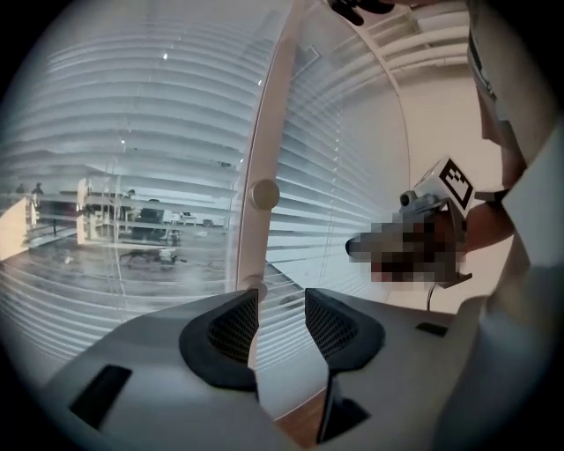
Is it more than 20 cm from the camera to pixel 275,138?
No
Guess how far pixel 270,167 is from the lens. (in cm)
Depth: 14 cm.
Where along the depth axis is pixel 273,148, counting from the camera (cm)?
14 cm from the camera.
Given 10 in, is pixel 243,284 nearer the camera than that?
Yes
